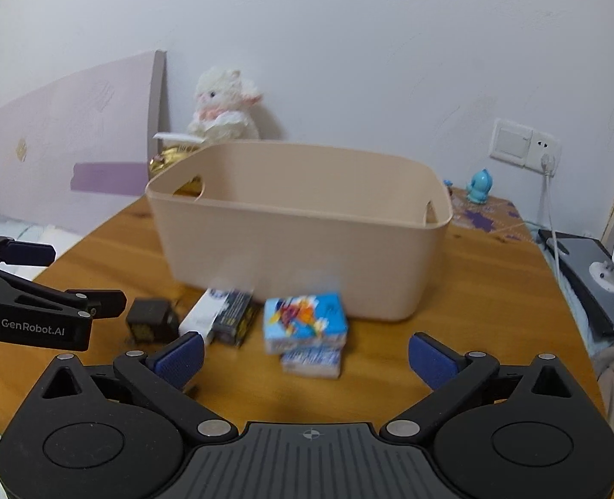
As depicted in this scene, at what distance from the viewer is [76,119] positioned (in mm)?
732

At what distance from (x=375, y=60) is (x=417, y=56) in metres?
0.087

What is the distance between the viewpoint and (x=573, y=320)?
1.007 feet

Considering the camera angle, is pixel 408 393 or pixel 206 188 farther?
pixel 206 188

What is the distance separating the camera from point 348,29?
54.3 cm

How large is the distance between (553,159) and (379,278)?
589mm

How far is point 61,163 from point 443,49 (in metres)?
1.131

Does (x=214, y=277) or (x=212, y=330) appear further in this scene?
(x=214, y=277)

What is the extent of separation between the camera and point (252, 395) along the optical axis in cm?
24.0

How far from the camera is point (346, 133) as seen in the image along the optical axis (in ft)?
2.196

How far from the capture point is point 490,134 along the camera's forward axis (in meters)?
0.573

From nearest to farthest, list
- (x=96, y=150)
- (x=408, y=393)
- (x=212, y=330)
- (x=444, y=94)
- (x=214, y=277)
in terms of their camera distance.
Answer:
(x=408, y=393) → (x=212, y=330) → (x=214, y=277) → (x=444, y=94) → (x=96, y=150)

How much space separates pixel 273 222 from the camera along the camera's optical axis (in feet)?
0.835

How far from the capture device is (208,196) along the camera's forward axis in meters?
0.431

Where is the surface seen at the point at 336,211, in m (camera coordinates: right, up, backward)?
(0.042, 0.055, -0.457)

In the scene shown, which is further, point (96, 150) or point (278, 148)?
point (96, 150)

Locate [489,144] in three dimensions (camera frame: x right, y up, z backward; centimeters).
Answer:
(39.3, 23.1, -58.5)

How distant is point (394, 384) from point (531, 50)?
689mm

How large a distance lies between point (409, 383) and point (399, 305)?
74 mm

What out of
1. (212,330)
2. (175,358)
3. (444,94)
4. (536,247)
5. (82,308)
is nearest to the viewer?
(175,358)

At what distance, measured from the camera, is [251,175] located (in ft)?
1.488

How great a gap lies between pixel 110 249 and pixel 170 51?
559mm

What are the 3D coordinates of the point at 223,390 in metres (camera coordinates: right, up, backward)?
(-0.070, -0.117, -0.242)
